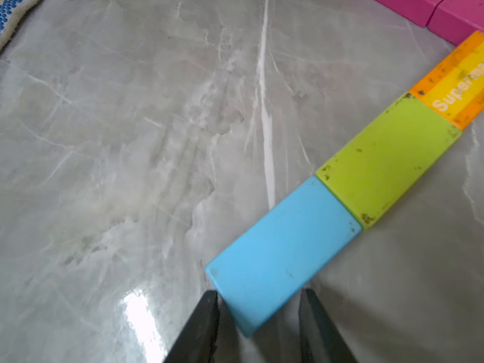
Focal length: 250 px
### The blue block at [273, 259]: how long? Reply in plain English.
I make the blue block at [273, 259] about 57 mm.

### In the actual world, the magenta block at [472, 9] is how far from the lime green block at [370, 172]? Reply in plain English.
About 114 mm.

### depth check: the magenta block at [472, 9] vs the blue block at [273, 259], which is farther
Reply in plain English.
The magenta block is the farther one.

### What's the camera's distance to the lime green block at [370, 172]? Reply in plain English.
103 mm from the camera.

